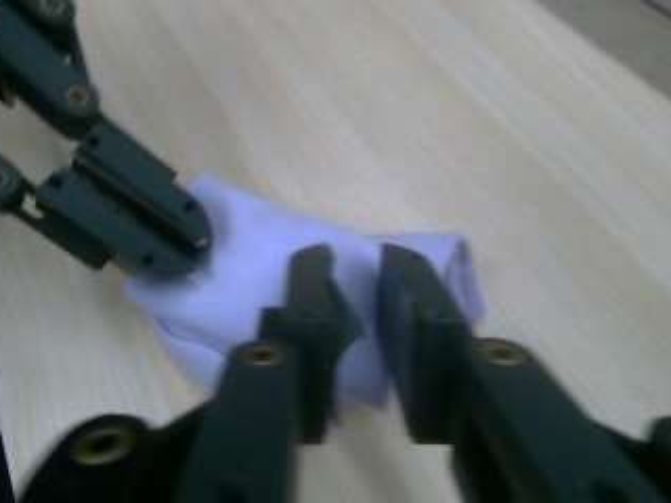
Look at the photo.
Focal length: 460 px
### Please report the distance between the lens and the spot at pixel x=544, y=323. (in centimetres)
13.4 centimetres

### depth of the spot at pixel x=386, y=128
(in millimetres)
166 millimetres

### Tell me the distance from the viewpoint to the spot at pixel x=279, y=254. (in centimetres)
10.1 centimetres

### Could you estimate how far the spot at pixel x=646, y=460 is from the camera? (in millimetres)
53 millimetres

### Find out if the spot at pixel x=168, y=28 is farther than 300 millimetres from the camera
No

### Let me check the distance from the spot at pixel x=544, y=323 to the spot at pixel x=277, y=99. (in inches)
4.8 inches

